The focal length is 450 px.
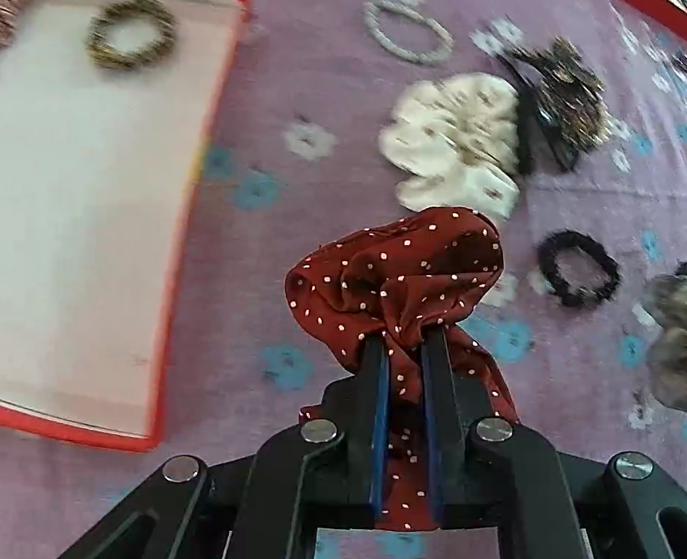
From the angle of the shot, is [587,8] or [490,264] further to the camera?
[587,8]

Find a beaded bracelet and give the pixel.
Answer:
(131, 33)

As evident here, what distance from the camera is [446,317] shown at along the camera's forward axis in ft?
0.391

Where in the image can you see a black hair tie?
[577, 266]

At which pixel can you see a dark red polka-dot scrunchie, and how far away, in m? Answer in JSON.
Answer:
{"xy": [402, 274], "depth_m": 0.124}

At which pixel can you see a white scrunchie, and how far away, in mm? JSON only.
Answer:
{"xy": [456, 144], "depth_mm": 225}

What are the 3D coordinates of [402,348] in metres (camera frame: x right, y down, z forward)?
(0.015, 0.018, 0.115)

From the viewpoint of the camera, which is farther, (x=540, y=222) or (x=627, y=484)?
(x=540, y=222)

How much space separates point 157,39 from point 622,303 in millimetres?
338

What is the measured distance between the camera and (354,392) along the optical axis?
9.7 cm

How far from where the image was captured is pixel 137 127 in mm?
210

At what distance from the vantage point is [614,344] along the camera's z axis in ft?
0.799

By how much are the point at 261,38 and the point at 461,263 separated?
0.209 m

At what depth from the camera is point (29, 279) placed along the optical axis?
0.178m

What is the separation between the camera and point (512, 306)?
23.6 centimetres

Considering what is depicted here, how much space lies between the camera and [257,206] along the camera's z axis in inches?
8.70

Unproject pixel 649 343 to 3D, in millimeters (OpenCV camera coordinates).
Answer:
(202, 49, 250)

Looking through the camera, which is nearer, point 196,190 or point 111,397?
point 111,397

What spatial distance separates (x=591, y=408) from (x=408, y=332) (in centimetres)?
18.1

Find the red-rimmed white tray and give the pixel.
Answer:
[9,175]

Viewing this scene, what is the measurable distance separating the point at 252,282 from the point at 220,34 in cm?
15.3

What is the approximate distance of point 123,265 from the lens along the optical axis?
0.634 ft
